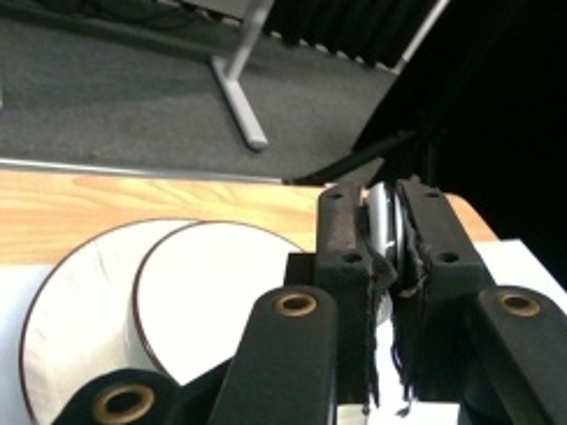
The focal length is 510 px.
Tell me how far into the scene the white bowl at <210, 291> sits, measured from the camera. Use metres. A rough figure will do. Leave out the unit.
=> 0.26
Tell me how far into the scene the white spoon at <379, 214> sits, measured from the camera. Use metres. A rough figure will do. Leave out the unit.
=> 0.10
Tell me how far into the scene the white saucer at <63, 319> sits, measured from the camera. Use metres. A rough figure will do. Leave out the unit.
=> 0.26
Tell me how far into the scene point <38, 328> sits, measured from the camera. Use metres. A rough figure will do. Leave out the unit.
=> 0.24
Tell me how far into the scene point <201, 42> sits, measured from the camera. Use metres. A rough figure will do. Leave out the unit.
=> 2.02
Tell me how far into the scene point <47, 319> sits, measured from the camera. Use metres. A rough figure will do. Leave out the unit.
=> 0.25
